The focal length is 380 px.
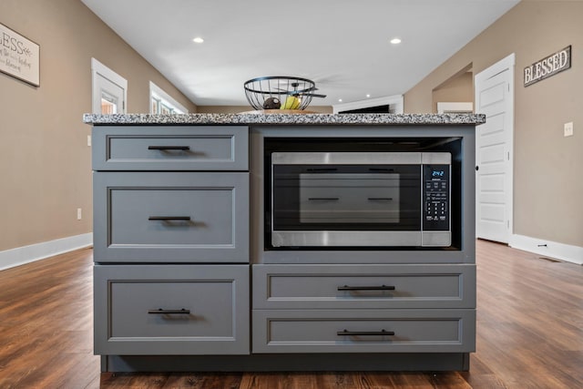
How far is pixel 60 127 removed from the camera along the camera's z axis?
365 cm

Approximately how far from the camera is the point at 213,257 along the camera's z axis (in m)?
1.18

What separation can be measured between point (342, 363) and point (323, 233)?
0.43 metres

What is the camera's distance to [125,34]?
4906 mm

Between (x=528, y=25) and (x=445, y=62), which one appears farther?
(x=445, y=62)

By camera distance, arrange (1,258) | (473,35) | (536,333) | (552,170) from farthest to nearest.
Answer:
(473,35), (552,170), (1,258), (536,333)

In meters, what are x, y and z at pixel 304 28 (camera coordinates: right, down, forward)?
(0.16, -2.06, 4.75)

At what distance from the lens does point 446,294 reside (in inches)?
47.0

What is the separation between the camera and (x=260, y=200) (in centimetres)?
120

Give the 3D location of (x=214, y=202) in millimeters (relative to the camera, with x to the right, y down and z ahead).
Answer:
(-238, 25, 1183)

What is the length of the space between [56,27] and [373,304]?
3919 mm

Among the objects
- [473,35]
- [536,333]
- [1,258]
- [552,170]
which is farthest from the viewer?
[473,35]

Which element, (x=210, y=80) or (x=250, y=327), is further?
(x=210, y=80)

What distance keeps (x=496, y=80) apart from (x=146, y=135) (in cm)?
447

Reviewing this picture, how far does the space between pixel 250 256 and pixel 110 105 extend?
14.3 feet

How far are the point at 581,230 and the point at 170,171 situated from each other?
3.41m

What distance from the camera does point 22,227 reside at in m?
3.12

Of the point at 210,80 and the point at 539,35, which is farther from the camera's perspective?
the point at 210,80

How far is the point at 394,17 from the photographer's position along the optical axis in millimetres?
4469

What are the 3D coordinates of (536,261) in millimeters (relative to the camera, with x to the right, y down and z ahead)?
(2053, 566, 3209)

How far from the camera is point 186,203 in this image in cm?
118

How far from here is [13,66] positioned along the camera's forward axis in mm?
3012

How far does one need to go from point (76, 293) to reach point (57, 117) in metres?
2.16
